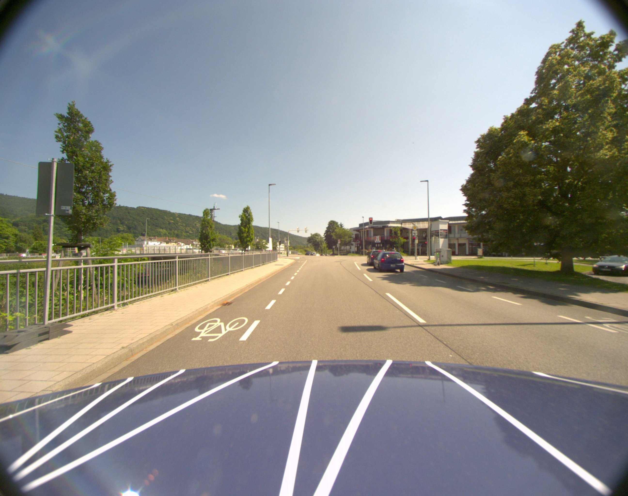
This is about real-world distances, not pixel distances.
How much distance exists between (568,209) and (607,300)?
5.69 m

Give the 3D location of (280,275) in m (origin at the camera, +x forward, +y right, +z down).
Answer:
(14.54, -2.26, 1.65)

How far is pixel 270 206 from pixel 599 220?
24.2m

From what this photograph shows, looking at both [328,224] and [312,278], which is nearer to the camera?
[312,278]

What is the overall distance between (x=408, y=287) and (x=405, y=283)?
1189 millimetres

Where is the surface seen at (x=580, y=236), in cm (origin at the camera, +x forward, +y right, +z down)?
(979, 1178, -63)

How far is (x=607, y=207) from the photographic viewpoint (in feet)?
26.8

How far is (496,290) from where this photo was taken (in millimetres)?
8727

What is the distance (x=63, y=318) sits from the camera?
14.4ft

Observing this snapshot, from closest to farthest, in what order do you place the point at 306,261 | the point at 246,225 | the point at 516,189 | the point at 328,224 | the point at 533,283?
the point at 533,283 < the point at 516,189 < the point at 246,225 < the point at 306,261 < the point at 328,224

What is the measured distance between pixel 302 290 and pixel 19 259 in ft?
297

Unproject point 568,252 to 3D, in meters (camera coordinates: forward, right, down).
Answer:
(11.36, 13.06, 0.13)

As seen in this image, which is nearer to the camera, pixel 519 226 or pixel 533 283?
pixel 533 283

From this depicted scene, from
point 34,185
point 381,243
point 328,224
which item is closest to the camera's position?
point 34,185

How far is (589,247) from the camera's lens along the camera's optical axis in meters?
10.2

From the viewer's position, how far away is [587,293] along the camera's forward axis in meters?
7.18

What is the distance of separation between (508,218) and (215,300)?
13.5 metres

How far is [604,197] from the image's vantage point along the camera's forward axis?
27.7 feet

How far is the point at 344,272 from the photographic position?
15.2 meters

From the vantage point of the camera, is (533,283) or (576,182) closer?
(533,283)

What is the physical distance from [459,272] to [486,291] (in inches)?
227

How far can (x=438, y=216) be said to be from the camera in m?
53.1

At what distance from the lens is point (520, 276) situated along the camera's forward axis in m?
10.9
